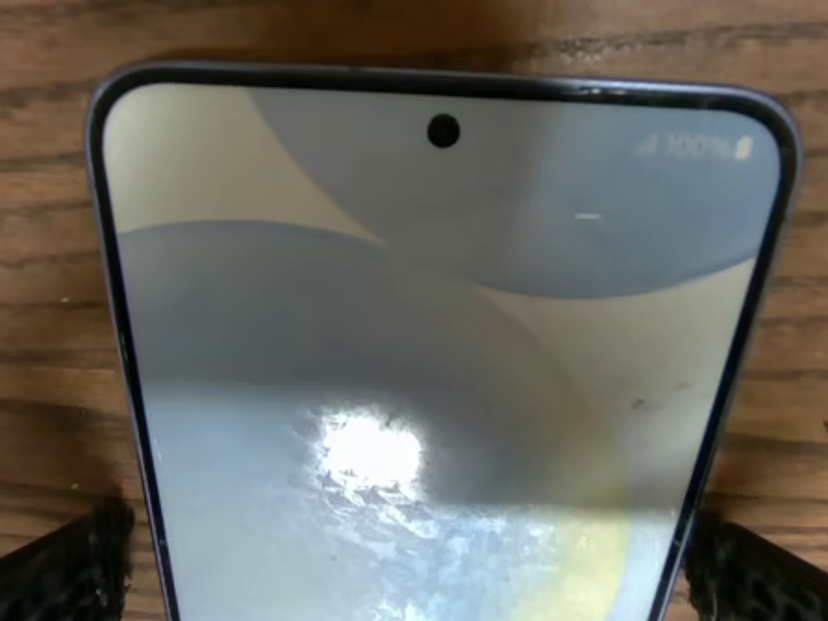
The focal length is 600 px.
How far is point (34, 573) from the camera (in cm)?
7.7
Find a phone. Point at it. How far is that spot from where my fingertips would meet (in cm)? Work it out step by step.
Where the fingertips would meet: pixel (407, 548), depth ≈ 9.5 cm
Phone: pixel (438, 260), depth ≈ 6.8 cm
Forward = object depth - fingertip depth = 6.8 - 9.5 = -2.7 cm
Right of the fingertips ≈ 0.4 cm
Down from the fingertips ≈ -4.2 cm
Straight-line distance = √(forward² + right² + down²) = √((-2.7)² + 0.4² + (-4.2)²) = 5.0 cm
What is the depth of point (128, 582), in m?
0.101
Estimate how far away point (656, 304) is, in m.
0.069
